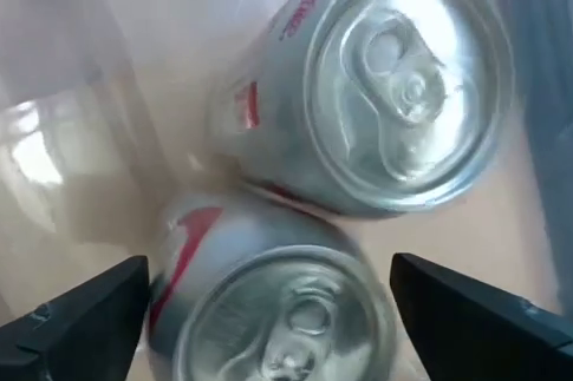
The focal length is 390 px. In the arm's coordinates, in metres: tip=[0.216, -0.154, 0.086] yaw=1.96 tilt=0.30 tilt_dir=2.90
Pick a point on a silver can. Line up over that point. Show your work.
Silver can: at (274, 324)
Spot straight below the gripper: (281, 276)
Offset right in the picture ≈ -0.006 m
Offset up in the picture ≈ -0.007 m
Picture right, in the arm's axes = (cos(yaw), sin(yaw)) = (cos(1.96), sin(1.96)) = (-0.379, 0.925)
Picture up, in the arm's axes = (-sin(yaw), cos(yaw)) = (-0.925, -0.379)
Move = offset right · picture right + offset up · picture up = -0.006 · (-0.379, 0.925) + (-0.007) · (-0.925, -0.379) = (0.009, -0.003) m
New position = tip + move = (0.216, -0.154) + (0.009, -0.003) = (0.225, -0.157) m
Length of the move = √(0.009² + (-0.003)²) = 0.009 m
Lined up before the move (within 0.02 m)? 0.009 < 0.02, so yes
